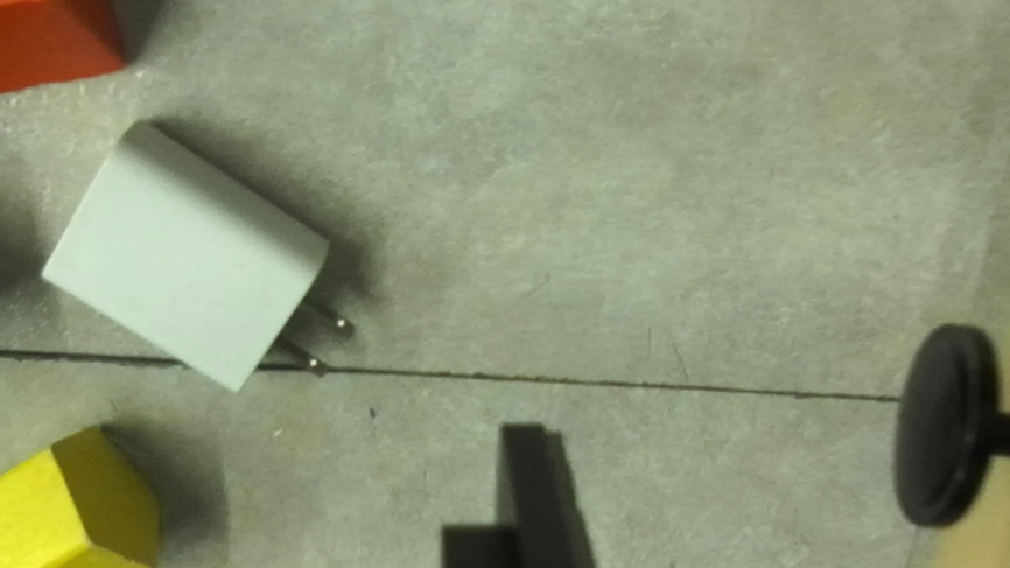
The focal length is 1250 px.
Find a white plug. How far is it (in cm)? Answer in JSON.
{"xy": [189, 258], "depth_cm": 27.8}
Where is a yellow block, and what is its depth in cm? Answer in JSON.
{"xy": [49, 538], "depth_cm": 30.0}
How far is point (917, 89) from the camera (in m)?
0.277
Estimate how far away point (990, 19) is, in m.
0.270
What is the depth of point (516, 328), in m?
0.308
